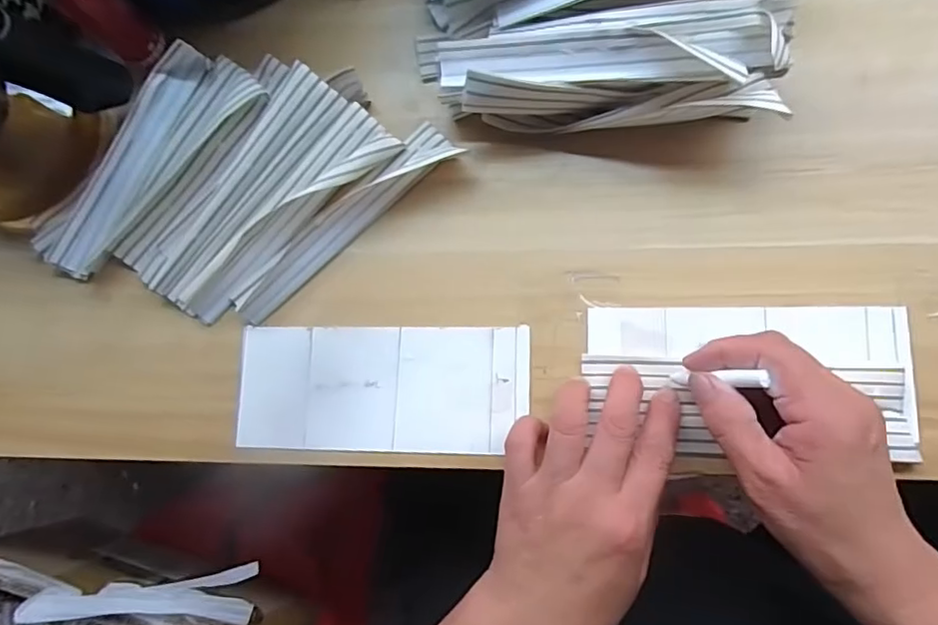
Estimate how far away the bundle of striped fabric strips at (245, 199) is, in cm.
37.5
